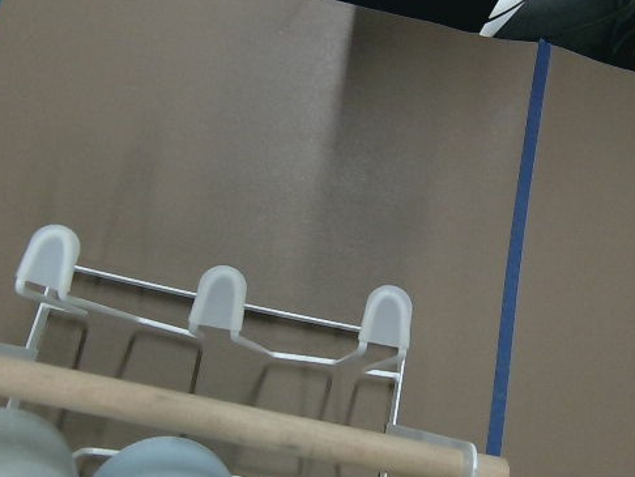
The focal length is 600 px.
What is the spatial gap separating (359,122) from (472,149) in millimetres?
85

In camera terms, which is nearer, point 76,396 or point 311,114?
point 76,396

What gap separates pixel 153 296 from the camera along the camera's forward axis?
394 millimetres

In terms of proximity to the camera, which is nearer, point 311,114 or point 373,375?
point 373,375

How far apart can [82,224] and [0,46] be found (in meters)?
0.143

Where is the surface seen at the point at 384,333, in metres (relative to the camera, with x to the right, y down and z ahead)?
(0.027, 0.039, 0.242)

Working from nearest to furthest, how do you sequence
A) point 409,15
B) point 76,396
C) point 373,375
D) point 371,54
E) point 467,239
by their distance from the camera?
point 76,396 → point 373,375 → point 467,239 → point 371,54 → point 409,15

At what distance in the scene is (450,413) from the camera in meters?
0.390

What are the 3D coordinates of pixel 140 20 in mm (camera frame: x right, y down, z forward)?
(-128, -158, 447)

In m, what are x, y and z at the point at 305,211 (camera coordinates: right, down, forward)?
(-0.008, -0.019, 0.419)

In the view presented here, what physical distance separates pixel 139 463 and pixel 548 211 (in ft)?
1.058

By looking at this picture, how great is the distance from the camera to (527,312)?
41.2 cm

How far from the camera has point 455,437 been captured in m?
0.386

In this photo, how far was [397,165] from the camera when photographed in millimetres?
434

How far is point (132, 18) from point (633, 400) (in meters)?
0.443

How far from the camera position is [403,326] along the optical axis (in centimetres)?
24.3

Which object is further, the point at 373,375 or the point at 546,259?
the point at 546,259

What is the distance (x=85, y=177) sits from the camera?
413mm

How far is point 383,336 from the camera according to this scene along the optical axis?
24.2 centimetres

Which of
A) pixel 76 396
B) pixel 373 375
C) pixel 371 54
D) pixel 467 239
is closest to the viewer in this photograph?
pixel 76 396

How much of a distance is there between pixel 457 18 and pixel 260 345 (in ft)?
1.173

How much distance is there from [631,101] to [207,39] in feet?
1.075

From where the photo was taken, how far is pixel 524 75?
46.1 cm
